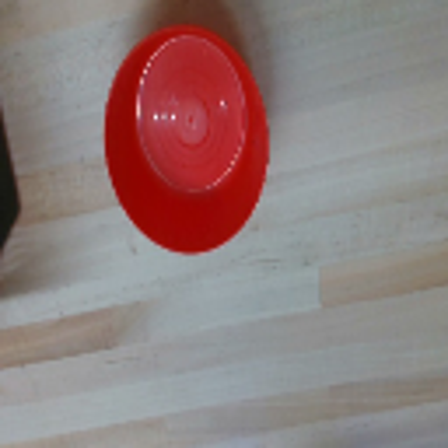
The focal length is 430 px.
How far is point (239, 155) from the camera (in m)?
0.341
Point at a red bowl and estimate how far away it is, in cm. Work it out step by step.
Pixel: (187, 134)
Endpoints: (106, 140), (267, 140)
Span in pixels = 267 - 106 = 161 px
Actual span ~ 11.9 cm
Distance from the camera = focal length * actual span / span in pixels = 430 * 11.9 / 161 = 31.8 cm
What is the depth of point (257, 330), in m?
0.402
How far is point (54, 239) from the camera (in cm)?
37.5
